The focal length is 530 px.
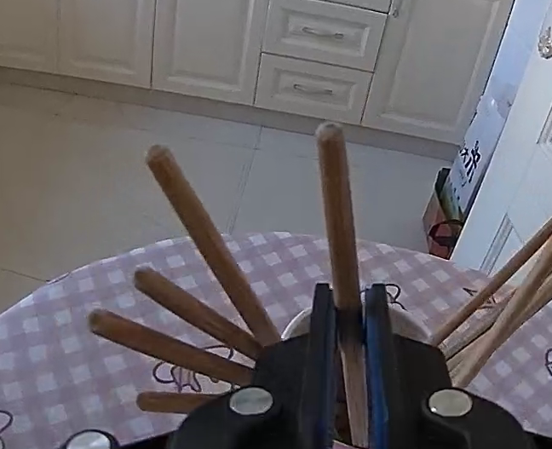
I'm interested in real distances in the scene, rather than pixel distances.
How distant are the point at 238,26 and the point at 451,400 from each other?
178.7cm

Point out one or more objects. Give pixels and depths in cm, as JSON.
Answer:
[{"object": "tiled floor", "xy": [48, 173], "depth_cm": 155.1}, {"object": "tablecloth", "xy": [48, 394], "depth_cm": 29.2}]

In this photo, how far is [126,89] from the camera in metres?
1.93

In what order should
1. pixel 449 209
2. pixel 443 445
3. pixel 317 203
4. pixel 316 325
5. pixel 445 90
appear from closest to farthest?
pixel 443 445 → pixel 316 325 → pixel 449 209 → pixel 317 203 → pixel 445 90

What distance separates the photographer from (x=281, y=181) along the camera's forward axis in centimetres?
168.3

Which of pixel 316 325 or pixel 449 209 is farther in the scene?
pixel 449 209

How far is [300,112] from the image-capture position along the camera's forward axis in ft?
6.23

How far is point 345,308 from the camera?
0.12 metres

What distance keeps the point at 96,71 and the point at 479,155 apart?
1436 millimetres

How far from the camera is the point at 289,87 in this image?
6.027 feet

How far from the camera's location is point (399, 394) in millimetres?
84

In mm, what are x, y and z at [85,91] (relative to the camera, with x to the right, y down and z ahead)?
(-764, -502, 1942)

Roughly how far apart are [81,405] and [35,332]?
0.213 ft

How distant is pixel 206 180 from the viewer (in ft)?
5.39

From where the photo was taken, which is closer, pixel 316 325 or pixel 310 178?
pixel 316 325

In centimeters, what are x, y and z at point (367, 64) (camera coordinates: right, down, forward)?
(31.0, -55.2, 174.0)

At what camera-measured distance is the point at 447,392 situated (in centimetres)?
8.0

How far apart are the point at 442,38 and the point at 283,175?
2.338 feet
